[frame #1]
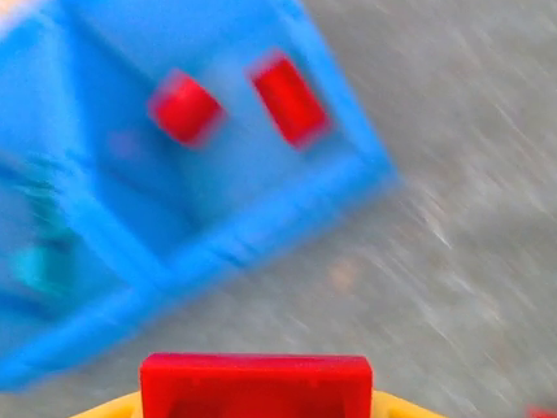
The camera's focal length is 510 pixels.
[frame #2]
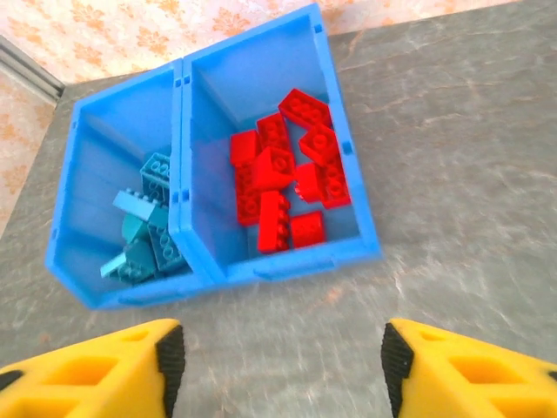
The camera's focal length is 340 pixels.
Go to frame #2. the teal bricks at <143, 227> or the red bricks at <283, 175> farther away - The teal bricks.
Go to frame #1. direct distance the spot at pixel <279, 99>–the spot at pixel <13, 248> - 250 mm.
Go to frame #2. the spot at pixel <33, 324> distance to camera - 449 mm.
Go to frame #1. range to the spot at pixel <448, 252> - 289 mm.
